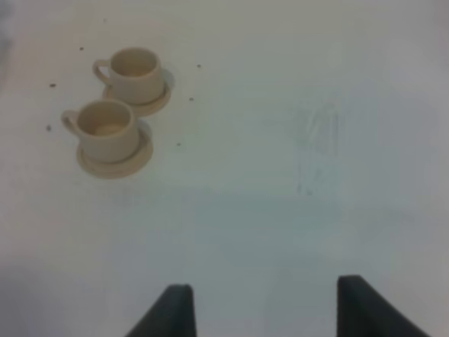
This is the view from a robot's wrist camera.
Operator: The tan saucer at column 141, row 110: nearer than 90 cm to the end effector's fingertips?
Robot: Yes
